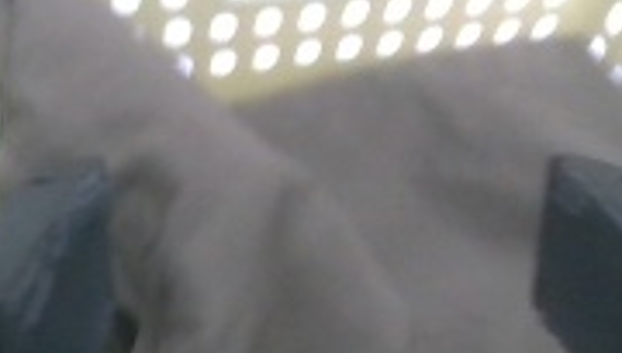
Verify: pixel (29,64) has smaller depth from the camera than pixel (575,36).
yes
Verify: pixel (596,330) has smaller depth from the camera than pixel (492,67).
yes
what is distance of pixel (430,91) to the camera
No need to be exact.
~0.25 metres
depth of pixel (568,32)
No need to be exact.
~0.28 metres
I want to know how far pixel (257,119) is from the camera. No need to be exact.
~0.25 metres
